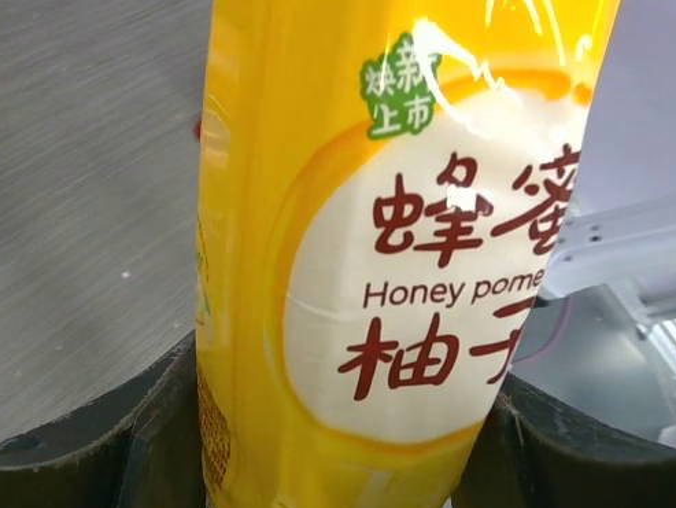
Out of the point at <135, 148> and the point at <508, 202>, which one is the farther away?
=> the point at <135, 148>
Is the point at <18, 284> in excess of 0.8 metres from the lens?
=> nope
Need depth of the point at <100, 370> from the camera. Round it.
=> 0.44 metres
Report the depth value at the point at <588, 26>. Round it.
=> 0.06 metres
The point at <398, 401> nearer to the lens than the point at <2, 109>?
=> yep
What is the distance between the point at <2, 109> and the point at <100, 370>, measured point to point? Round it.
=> 0.24 metres
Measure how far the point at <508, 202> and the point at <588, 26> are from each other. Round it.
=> 0.02 metres
